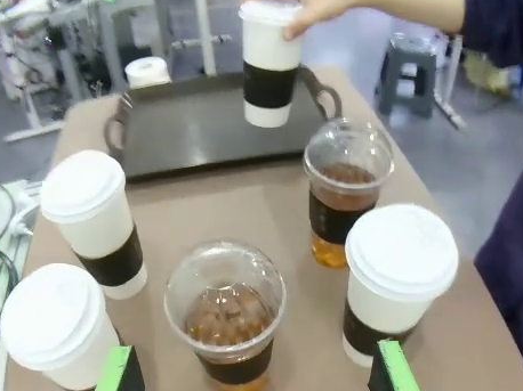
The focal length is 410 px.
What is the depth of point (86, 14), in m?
1.86
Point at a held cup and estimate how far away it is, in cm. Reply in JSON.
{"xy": [271, 62], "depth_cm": 48.5}
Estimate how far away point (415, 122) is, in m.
2.23
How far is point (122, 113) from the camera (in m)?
0.72
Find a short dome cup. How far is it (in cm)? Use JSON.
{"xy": [227, 316], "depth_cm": 28.2}
